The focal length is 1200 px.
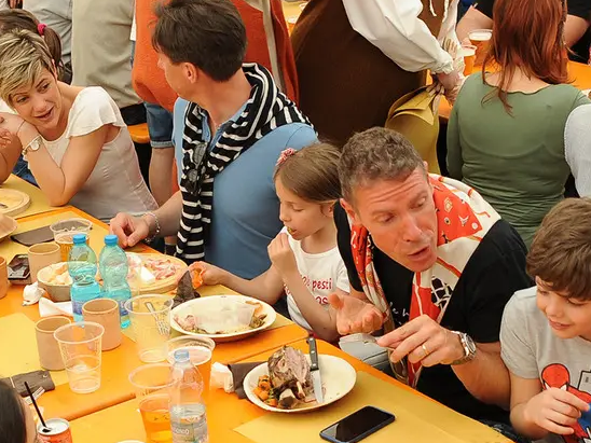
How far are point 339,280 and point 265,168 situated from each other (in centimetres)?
62

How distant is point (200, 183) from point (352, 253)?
2.98ft

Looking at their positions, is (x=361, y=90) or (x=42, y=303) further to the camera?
(x=361, y=90)

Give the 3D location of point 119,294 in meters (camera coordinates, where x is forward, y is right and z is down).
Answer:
(3.51, -0.51, 0.21)

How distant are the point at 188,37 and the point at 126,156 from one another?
3.01ft

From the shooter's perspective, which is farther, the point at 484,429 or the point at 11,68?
the point at 11,68

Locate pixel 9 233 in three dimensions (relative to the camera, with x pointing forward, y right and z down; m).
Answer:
(4.12, -0.97, 0.04)

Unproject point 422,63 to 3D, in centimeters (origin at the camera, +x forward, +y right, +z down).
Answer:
(482, 51, -63)

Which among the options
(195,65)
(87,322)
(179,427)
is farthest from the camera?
(195,65)

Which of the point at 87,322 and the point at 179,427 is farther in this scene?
the point at 87,322

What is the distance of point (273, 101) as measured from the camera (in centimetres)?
401

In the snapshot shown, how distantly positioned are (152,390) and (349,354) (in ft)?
2.42

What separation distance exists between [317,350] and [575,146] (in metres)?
1.34

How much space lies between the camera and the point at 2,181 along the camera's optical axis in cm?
476

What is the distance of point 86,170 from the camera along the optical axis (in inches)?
175

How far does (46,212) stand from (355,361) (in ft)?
5.79

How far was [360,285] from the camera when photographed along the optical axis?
3387 millimetres

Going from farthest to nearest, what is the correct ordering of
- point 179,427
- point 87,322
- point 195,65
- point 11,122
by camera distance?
point 11,122 > point 195,65 > point 87,322 > point 179,427

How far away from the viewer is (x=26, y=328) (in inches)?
137

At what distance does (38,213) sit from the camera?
4.42m

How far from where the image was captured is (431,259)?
3.06m

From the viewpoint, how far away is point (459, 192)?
313cm

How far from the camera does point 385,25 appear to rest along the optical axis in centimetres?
468
